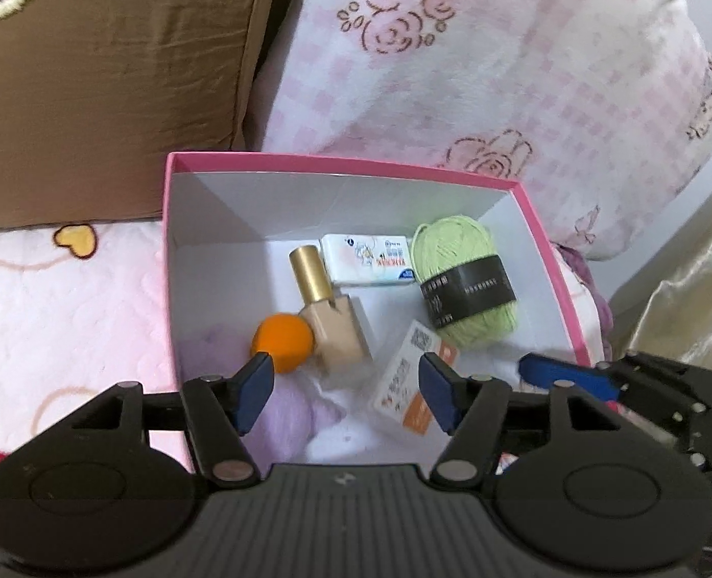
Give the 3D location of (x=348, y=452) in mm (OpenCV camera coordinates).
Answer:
(-5, 123, 269)

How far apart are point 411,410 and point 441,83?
0.773ft

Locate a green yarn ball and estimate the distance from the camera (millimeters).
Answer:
(467,288), 295 millimeters

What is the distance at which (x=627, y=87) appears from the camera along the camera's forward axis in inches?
10.00

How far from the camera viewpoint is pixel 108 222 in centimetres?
25.2

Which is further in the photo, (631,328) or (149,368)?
(631,328)

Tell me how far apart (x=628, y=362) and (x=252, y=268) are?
27.2 centimetres

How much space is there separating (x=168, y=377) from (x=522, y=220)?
312mm

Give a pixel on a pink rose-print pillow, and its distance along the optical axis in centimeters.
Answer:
(492, 74), 23.4 centimeters

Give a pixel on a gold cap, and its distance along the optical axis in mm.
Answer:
[311, 274], 284 mm

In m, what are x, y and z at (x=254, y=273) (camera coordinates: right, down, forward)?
(-0.079, -0.012, 0.291)

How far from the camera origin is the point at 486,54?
219mm

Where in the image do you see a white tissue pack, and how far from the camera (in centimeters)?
[369,259], 31.6 centimeters

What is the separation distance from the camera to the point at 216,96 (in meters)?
0.201

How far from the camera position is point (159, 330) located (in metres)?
0.245

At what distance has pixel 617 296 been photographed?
786 millimetres

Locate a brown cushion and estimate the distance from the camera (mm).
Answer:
[82, 83], 144 mm

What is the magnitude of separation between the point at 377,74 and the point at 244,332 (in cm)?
20.2

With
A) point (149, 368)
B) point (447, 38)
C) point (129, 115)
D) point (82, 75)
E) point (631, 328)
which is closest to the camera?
point (82, 75)

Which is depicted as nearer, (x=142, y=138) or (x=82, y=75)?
(x=82, y=75)

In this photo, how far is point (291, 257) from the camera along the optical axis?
0.290 m

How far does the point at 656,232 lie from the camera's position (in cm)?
69.2

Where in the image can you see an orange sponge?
[283,342]
